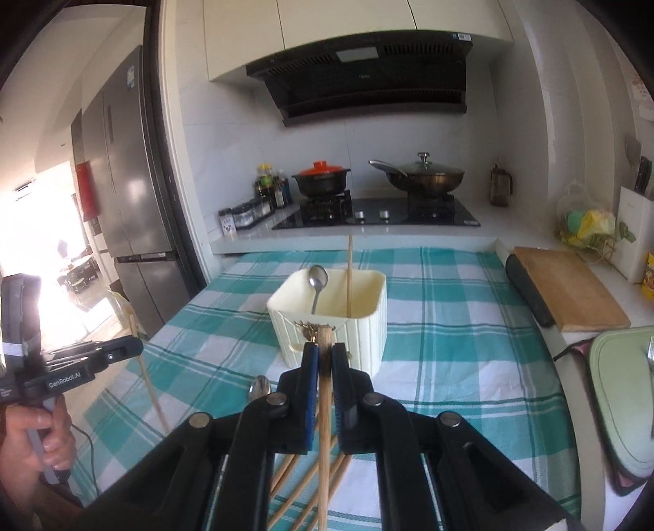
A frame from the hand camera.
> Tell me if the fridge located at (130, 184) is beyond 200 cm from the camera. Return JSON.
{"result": false}
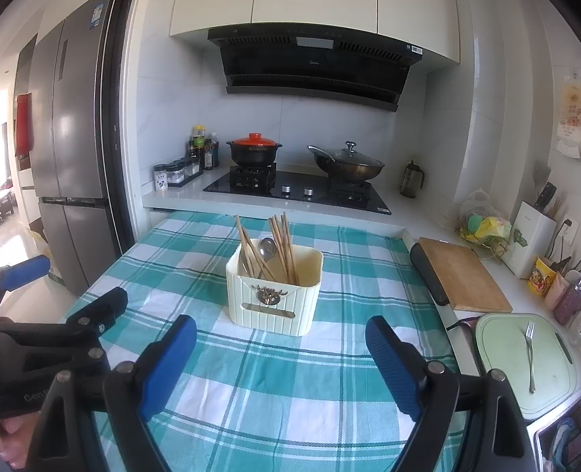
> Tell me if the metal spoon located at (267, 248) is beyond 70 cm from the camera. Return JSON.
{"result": false}
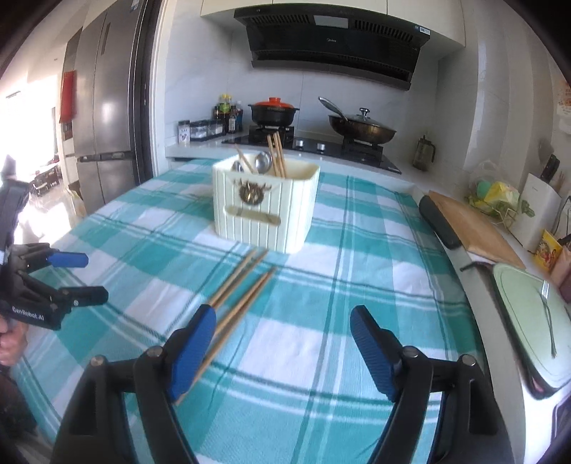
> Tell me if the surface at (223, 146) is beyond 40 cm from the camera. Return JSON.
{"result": true}
